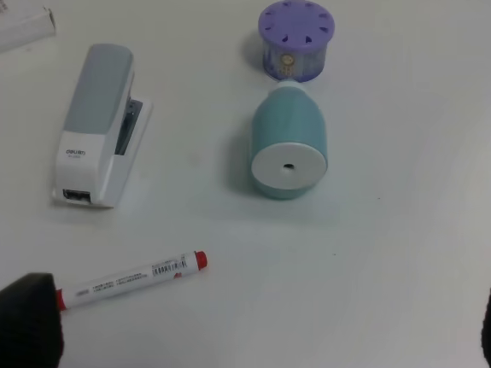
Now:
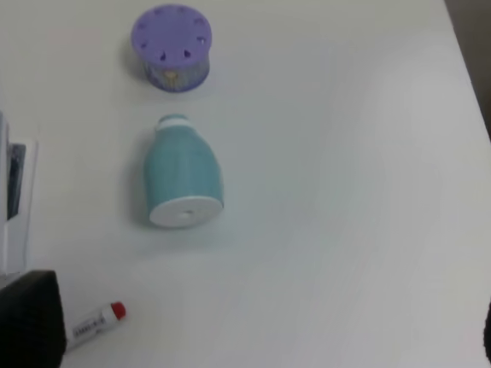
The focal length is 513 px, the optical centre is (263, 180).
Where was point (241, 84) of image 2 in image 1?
[353, 85]
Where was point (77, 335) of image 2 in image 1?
[155, 273]
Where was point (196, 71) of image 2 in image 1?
[312, 62]
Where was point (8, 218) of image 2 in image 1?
[116, 153]
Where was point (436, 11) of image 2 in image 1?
out of view
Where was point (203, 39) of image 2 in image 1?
[326, 30]
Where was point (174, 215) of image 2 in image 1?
[275, 168]
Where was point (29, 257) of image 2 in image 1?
[123, 197]
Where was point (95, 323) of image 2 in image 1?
[176, 265]
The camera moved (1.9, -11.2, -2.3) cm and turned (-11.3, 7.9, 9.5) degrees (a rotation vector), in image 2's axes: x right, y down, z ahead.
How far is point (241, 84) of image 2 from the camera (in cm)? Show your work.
In image 1: (353, 85)
Lens distortion: small
Corrected for the turn = (353, 85) rotated by (11.3, -7.9, -9.5) degrees = (258, -31)
Shift in y = -31 - 84 = -115 px
Pixels from centre = -31 - 180 = -211 px
Depth = (focal length · move down - pixels from centre · move ahead) / shift = (513 · (-11.2) - (-211) · (-2.3)) / (-115) = (-5745.6 - 485.3) / (-115) = -6230.9 / (-115) = 54.2 cm
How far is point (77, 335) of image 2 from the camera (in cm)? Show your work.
In image 1: (155, 273)
Lens distortion: small
Corrected for the turn = (155, 273) rotated by (11.3, -7.9, -9.5) degrees = (91, 195)
Shift in y = 195 - 335 = -140 px
Pixels from centre = 195 - 180 = 15 px
Depth = (focal length · move down - pixels from centre · move ahead) / shift = (513 · (-11.2) - 15 · (-2.3)) / (-140) = (-5745.6 - (-34.5)) / (-140) = -5711.1 / (-140) = 40.8 cm
